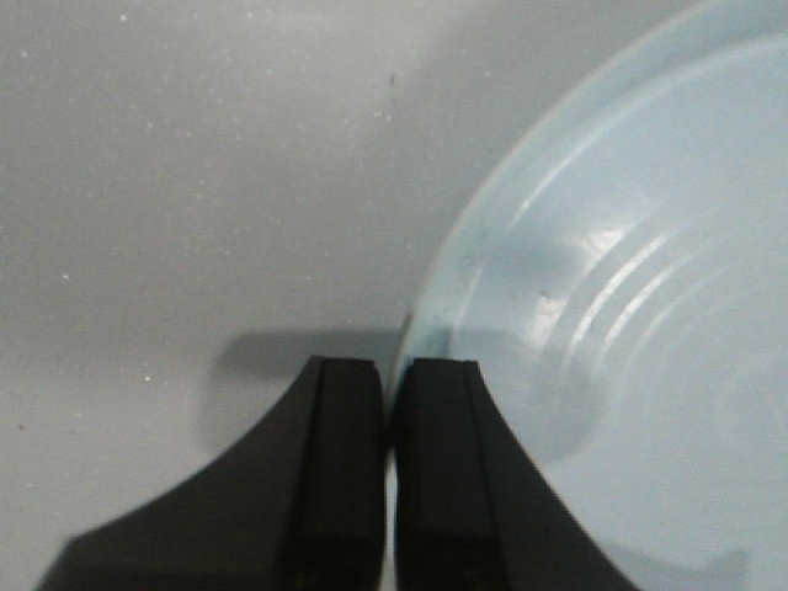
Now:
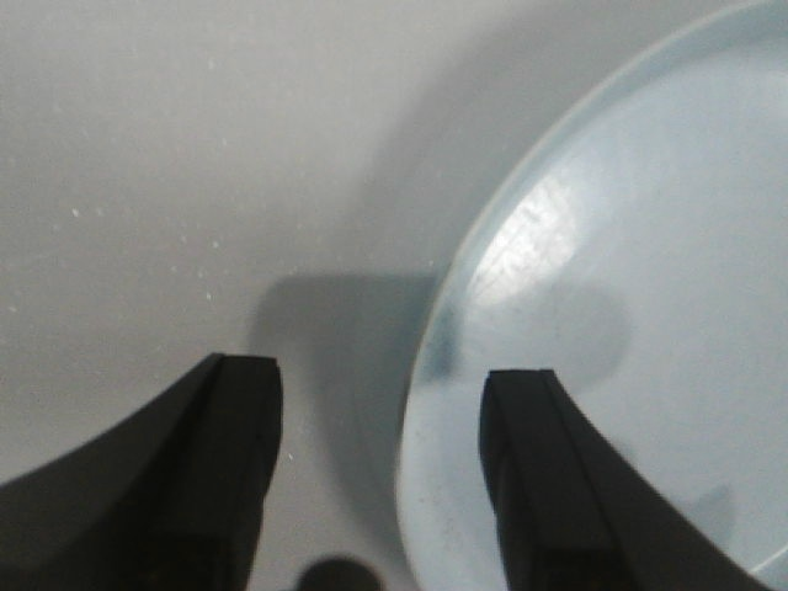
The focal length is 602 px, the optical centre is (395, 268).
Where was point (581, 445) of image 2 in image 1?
on the gripper
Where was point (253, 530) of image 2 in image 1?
on the gripper
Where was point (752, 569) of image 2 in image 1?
out of view
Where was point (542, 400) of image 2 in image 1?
on the gripper
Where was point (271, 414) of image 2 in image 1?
on the gripper
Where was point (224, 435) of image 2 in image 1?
on the gripper
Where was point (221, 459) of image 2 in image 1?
on the gripper
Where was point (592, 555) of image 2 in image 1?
on the gripper
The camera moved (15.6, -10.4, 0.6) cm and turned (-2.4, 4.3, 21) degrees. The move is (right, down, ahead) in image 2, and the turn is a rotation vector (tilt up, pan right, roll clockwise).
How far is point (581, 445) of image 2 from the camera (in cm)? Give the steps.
Match in image 1: it moves with the camera, so can't triangulate
Depth ≈ 9.2 cm
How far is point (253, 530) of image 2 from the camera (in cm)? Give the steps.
Match in image 1: it moves with the camera, so can't triangulate
Depth ≈ 9.0 cm
